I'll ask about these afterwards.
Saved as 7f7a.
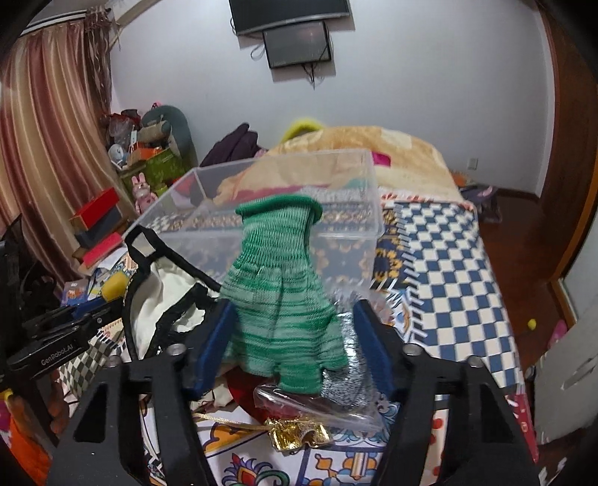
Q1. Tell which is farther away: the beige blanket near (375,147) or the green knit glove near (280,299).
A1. The beige blanket

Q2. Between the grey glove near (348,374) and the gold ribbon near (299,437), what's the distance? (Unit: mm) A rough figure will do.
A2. 48 mm

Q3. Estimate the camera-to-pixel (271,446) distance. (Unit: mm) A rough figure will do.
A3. 109 mm

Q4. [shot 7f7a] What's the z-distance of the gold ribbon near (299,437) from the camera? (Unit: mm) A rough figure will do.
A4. 98 mm

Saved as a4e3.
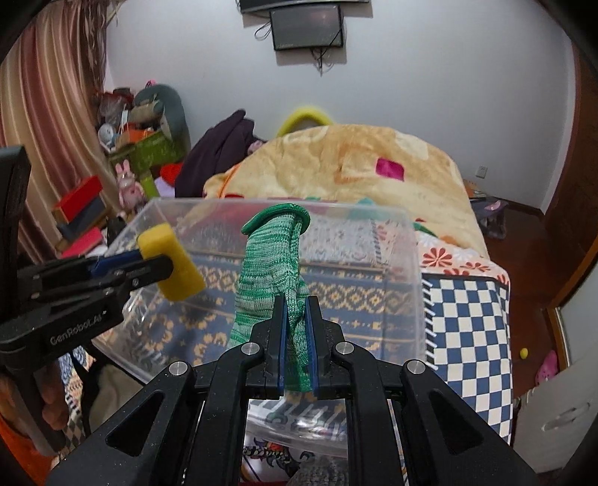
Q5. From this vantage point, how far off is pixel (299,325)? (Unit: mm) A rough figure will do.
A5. 108 mm

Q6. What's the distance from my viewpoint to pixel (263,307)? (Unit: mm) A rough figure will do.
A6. 122 mm

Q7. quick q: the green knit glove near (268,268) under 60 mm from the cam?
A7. No

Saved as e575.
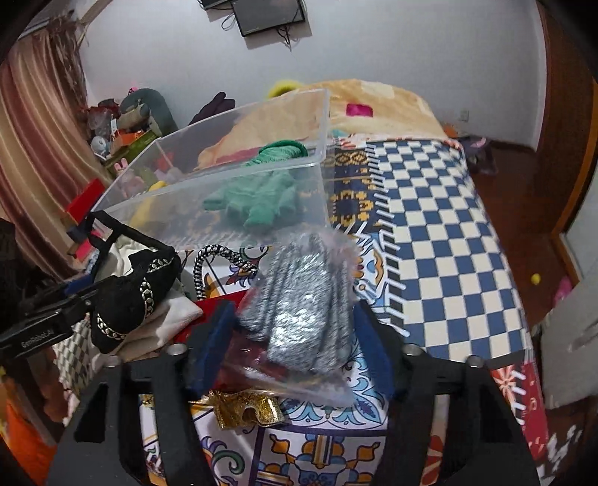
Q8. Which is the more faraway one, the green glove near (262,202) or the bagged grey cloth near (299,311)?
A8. The green glove

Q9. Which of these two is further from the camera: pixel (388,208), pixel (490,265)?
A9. Pixel (388,208)

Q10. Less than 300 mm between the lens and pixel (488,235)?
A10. Yes

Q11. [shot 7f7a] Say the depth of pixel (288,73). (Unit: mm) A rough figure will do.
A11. 1185 mm

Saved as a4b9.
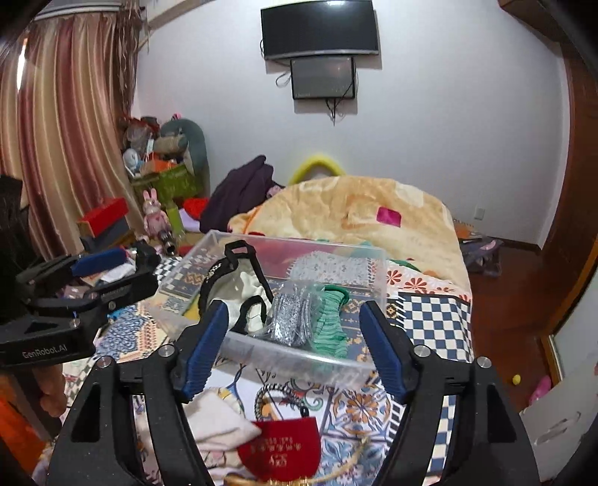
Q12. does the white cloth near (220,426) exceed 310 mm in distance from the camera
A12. No

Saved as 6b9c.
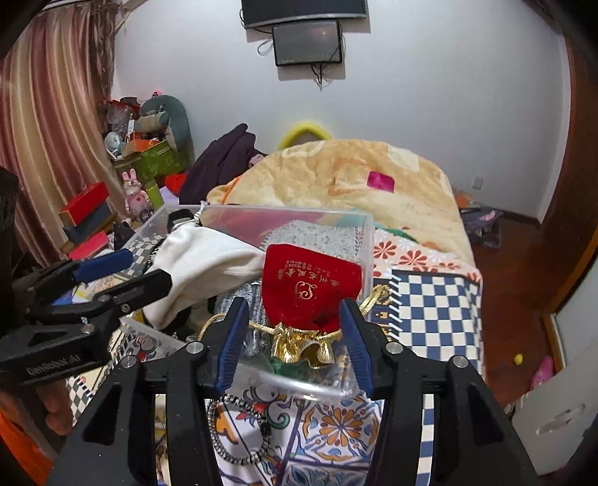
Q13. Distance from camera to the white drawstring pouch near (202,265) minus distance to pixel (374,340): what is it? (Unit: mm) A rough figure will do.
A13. 84 mm

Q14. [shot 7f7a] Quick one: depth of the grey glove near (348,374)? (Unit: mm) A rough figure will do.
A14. 113 mm

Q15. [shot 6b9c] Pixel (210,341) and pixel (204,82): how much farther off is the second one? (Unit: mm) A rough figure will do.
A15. 1159 mm

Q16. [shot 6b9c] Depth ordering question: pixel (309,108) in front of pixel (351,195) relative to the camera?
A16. No

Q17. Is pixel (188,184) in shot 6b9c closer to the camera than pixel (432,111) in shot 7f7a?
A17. Yes

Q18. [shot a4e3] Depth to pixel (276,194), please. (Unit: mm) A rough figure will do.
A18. 598 mm

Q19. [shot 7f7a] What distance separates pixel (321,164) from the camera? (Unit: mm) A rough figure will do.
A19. 269 mm

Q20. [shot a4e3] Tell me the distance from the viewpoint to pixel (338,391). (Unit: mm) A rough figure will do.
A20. 63 mm

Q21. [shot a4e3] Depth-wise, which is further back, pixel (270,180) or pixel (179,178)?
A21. Pixel (179,178)

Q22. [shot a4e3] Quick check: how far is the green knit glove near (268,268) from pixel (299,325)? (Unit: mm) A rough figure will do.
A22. 35 mm

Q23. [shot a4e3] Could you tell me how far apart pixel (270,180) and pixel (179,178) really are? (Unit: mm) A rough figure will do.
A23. 387 mm

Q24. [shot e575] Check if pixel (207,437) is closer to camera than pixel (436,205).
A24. Yes

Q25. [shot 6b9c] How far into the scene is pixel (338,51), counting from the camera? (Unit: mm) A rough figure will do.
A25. 921 mm

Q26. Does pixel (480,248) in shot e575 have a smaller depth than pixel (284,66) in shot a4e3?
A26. Yes

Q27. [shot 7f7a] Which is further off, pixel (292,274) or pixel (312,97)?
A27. Pixel (312,97)

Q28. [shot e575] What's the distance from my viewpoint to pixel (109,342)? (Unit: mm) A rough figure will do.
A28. 98 mm

